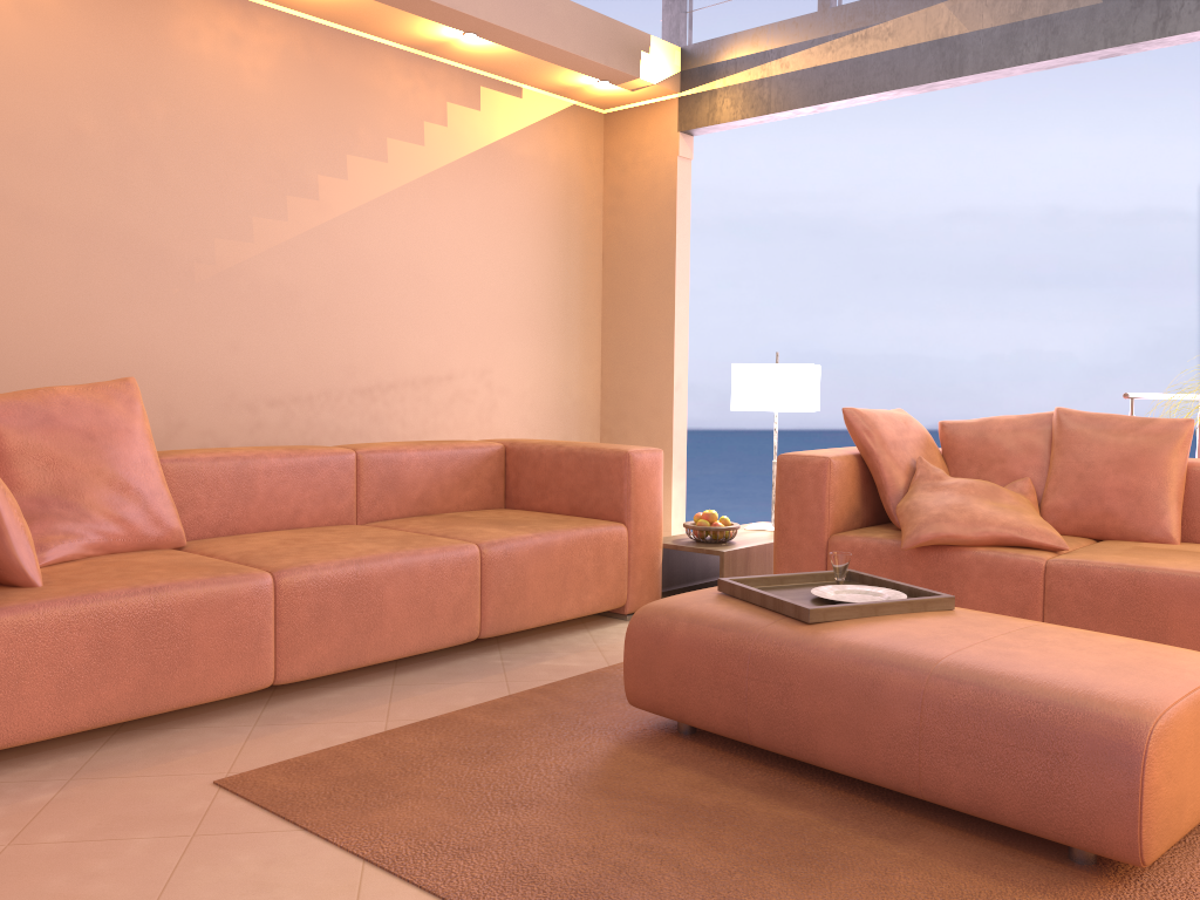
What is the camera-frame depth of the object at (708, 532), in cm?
430.2
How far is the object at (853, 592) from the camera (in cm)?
266.1
